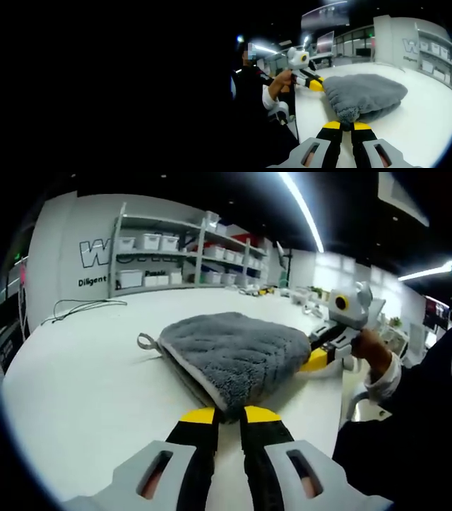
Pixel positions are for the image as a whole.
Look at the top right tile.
How far is the surface at (398, 37) from me, looking through this camera? Use centimetres. Round it. Number only.
Answer: 162
In terms of distance from the camera, does the surface at (317, 70) exceed the surface at (344, 90)? (yes/no)
Answer: Yes.
Give me the depth of the surface at (366, 106). Use centimetres. Round it. Number only.
Answer: 9
What's the camera's distance to the surface at (286, 70)? Use centimetres. Round it. Number only.
Answer: 21
Nearer to camera: the surface at (379, 116), or the surface at (372, 61)?
Answer: surface at (379, 116)
